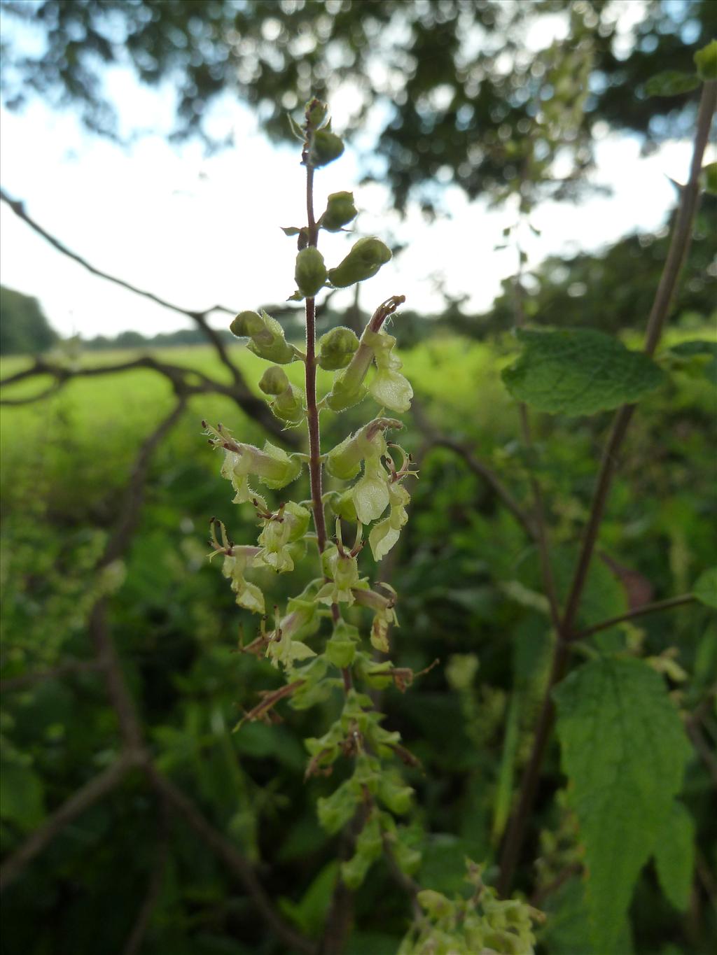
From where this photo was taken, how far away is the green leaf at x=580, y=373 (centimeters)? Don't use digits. Fourteen centimetres
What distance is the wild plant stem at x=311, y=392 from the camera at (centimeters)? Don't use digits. Eleven centimetres
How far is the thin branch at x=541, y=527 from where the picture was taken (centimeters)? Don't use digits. Eighteen centimetres
